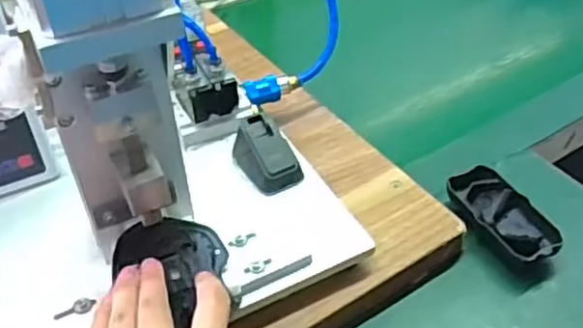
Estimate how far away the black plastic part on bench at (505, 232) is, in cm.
60.2
